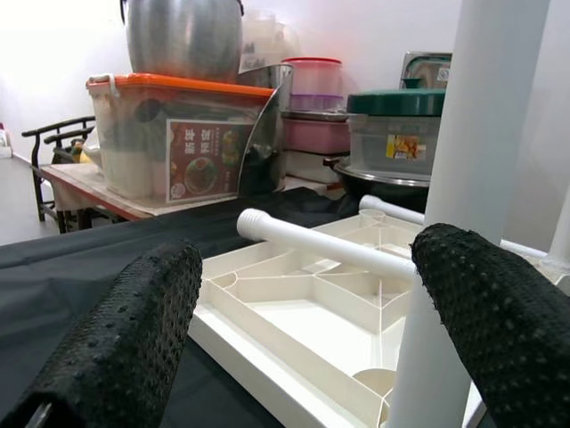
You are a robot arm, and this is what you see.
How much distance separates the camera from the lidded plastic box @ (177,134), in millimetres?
Its depth is about 776 mm.
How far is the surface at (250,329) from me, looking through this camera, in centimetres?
Approximately 37.0 cm.
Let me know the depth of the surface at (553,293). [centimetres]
The depth is 6.6 cm.
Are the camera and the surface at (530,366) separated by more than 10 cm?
Nope
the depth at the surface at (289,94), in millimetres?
The depth is 1014 mm.
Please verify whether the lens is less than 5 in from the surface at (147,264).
Yep
